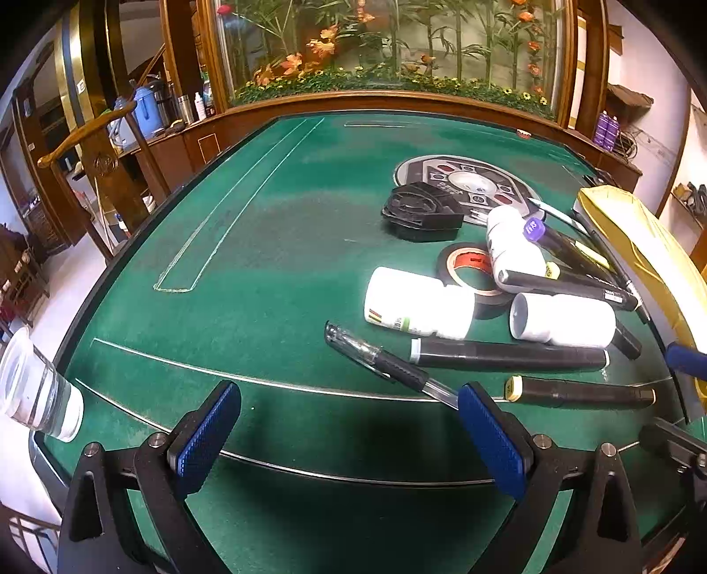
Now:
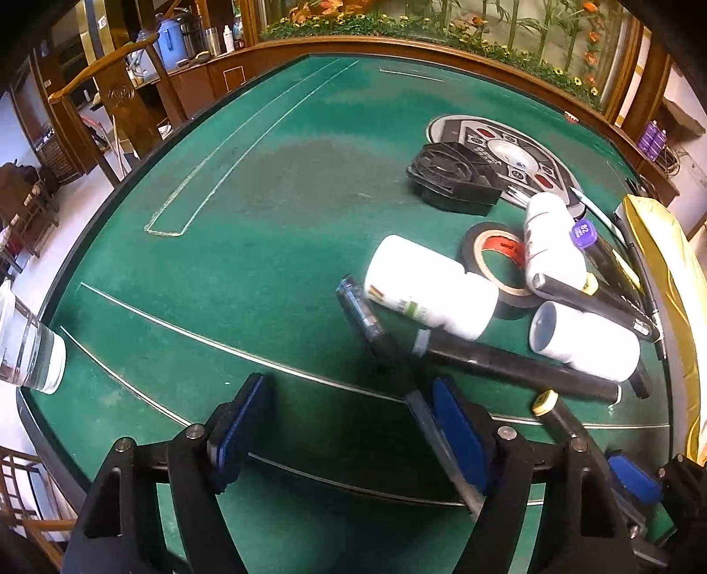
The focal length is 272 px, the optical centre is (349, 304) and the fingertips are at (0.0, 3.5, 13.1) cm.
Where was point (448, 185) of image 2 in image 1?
[417, 219]
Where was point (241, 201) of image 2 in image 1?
[244, 256]
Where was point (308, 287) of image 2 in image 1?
[317, 319]
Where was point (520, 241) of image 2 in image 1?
[486, 253]
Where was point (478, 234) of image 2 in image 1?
[449, 254]
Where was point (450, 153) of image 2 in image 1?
[416, 192]
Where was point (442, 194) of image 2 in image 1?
[414, 227]
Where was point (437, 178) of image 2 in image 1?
[407, 215]
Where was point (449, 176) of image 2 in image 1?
[417, 211]
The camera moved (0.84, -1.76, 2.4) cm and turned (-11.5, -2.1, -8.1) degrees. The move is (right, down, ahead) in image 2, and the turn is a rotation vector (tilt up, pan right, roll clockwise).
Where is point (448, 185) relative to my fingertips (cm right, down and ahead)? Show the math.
Match in image 1: (417, 219)
Lens distortion: too large to triangulate
Estimated depth ≈ 15.0 cm
Right of the camera ≈ 6.2 cm
Down from the camera ≈ -7.5 cm
Offset = (right, down, depth) − fingertips = (6.2, -7.5, 15.0) − (0.0, 3.5, 13.1) = (6.2, -11.0, 1.9) cm
Is that point where the fingertips would close? no
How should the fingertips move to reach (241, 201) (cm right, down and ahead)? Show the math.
Match in image 1: (244, 256)
Lens distortion: too large to triangulate
Estimated depth ≈ 17.6 cm
Right of the camera ≈ -7.8 cm
Down from the camera ≈ -7.5 cm
Offset = (right, down, depth) − fingertips = (-7.8, -7.5, 17.6) − (0.0, 3.5, 13.1) = (-7.8, -11.0, 4.5) cm
Is that point where the fingertips would close? no
